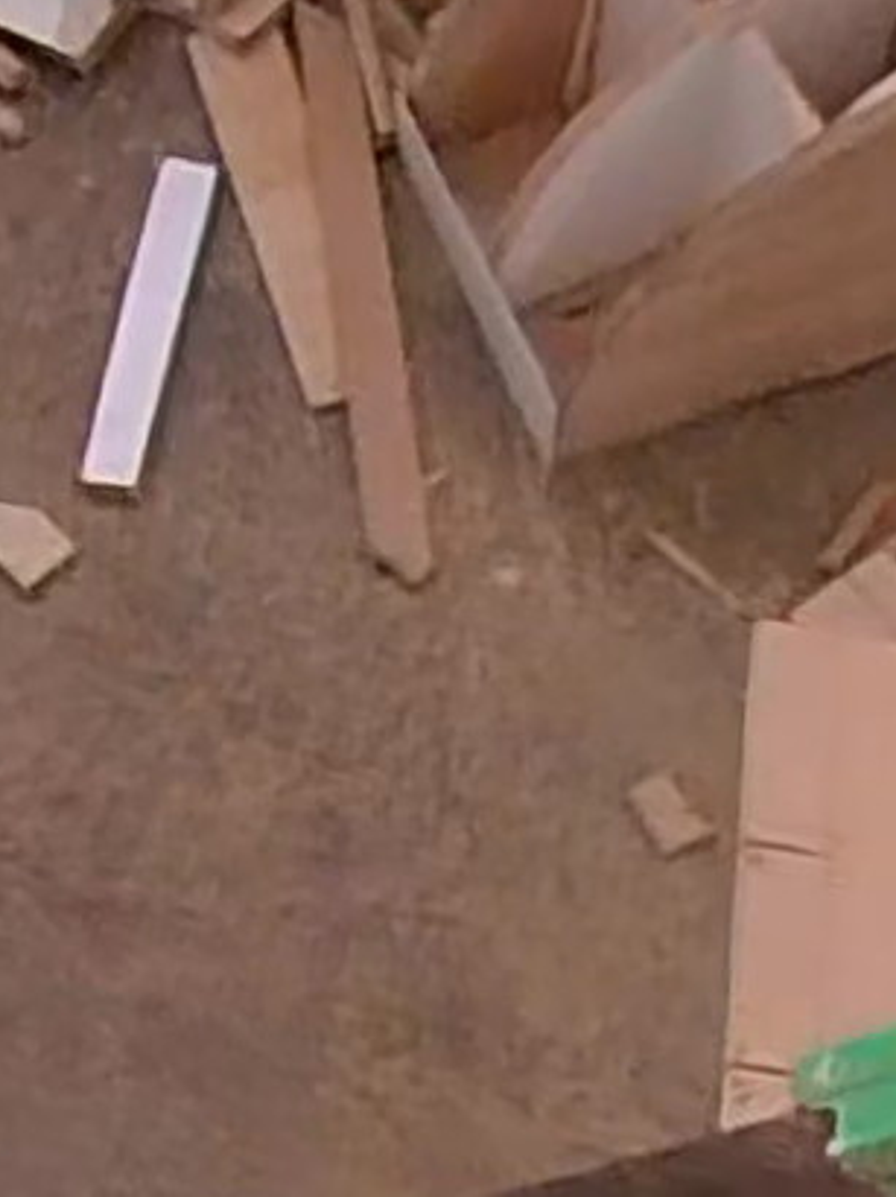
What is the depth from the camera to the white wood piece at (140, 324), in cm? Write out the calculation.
Edge pixels: (191, 159), (106, 489)
Physical span parallel to the image plane ≈ 25.4 cm
Apparent span = sqrt((191 - 106)^2 + (489 - 159)^2) = 341 px
Focal length ≈ 2060 px
Distance from the camera = focal length * physical span / apparent span = 2060 * 25.4 / 341 = 153.4 cm
